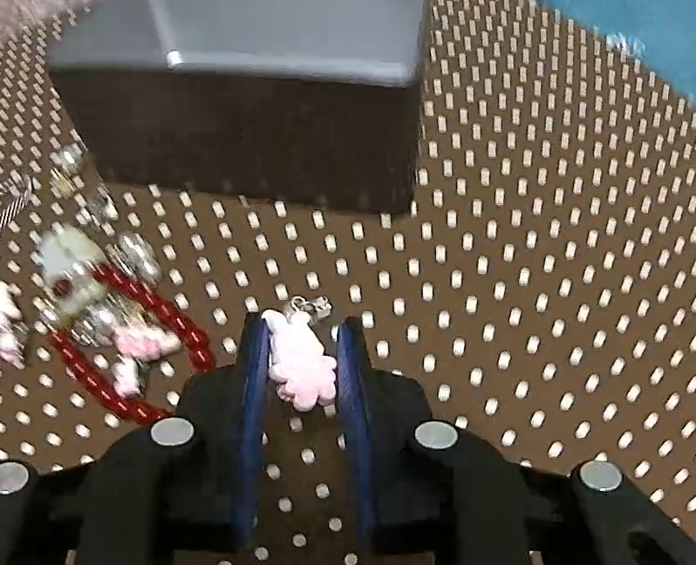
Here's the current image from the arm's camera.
Estimate depth: the spot at (249,394). (Unit: mm)
91
From where this photo was taken, how far away is the spot at (691,33)? (Unit: mm)
727
What depth would a depth sensor at the camera report for the spot at (641,79)? (Unit: mm)
248
Taking 300 mm as the threshold, is the spot at (683,289) beyond it from the camera? (Y/N)
N
At what distance from the camera does the spot at (51,112) appear? (Unit: mm)
254
Which one is deeper in the image, the spot at (208,388) or the spot at (158,72)?
spot at (158,72)
how far apart the spot at (249,394) and the spot at (51,112)
(Unit: mm)
245
